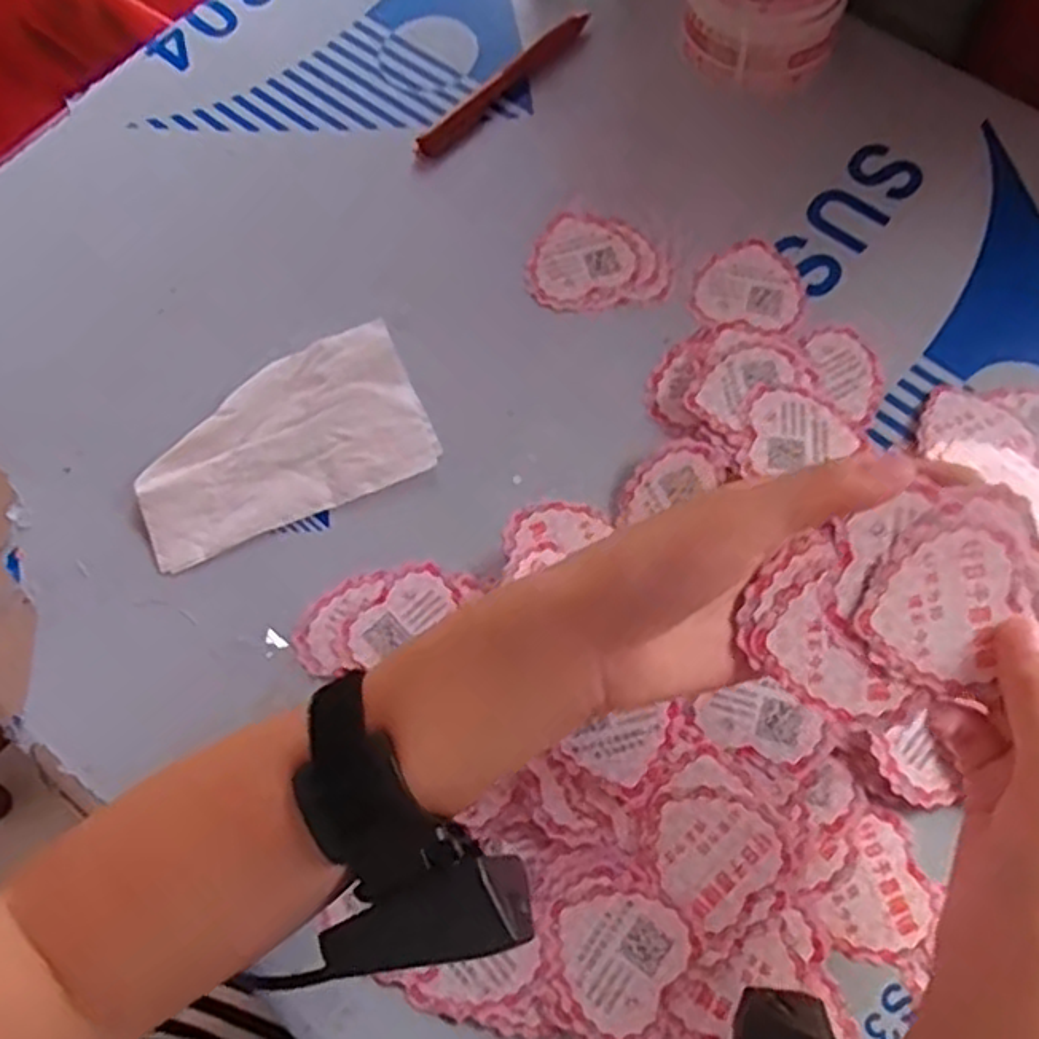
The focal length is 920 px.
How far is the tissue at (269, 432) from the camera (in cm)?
44.8
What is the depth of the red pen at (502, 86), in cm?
53.1
